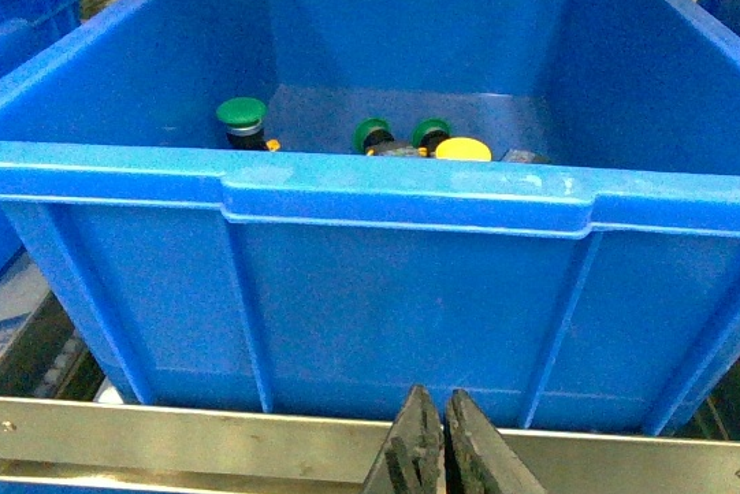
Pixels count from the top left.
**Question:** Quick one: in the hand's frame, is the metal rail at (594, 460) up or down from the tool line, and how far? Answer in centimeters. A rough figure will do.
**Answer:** 14 cm down

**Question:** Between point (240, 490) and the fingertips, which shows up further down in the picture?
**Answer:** point (240, 490)

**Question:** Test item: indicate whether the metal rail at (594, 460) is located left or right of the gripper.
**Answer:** right

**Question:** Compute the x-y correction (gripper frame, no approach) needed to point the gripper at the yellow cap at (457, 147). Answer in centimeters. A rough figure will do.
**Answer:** 5 cm to the right, 5 cm down

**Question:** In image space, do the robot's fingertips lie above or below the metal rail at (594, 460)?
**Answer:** above

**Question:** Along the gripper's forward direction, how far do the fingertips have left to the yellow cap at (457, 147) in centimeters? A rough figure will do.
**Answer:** 33 cm

